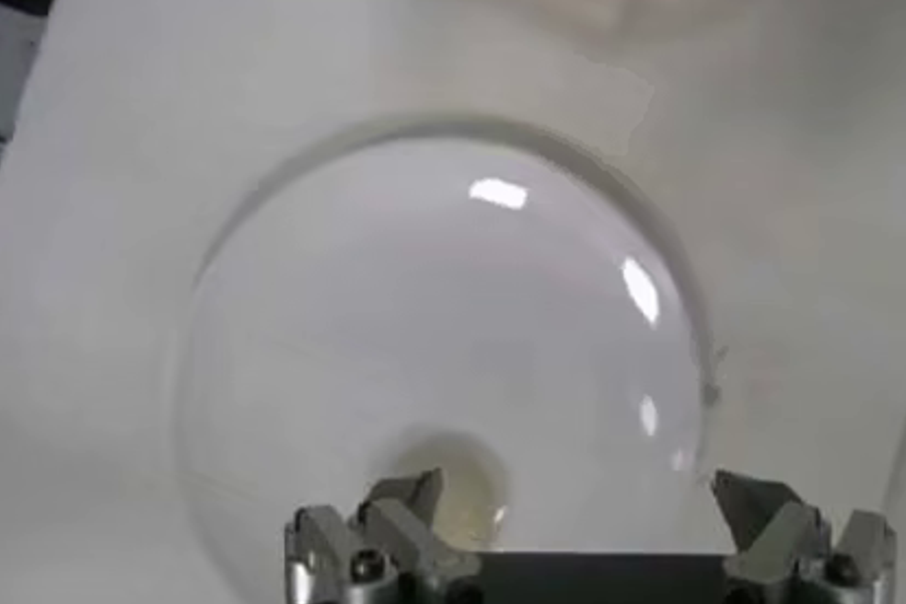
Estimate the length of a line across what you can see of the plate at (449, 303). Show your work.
True size ~ 29.9 cm
Opposite edges: (179, 388), (690, 330)
Size in the image = sqrt((690 - 179)**2 + (388 - 330)**2) = 514 px
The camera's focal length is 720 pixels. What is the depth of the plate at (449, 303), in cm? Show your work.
Distance = focal length * true size / size in the image = 720 * 29.9 / 514 = 41.9 cm
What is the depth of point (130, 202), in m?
0.399
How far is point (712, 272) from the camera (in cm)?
45.7
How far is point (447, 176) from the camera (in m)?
0.415
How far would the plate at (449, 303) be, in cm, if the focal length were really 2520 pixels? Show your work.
Distance = focal length * true size / size in the image = 2520 * 29.9 / 514 = 146.6 cm
